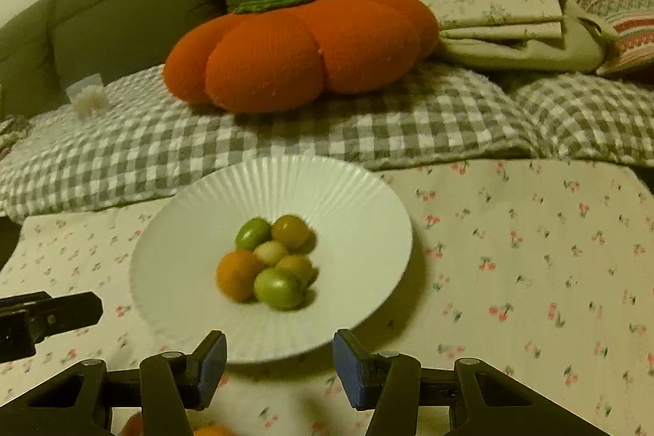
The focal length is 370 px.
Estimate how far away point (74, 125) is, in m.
0.592
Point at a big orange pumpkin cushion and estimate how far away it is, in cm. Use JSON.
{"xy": [352, 41], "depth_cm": 31.7}
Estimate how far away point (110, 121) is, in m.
0.500
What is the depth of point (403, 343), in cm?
22.0
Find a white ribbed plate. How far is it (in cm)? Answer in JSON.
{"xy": [360, 223], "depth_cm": 27.9}
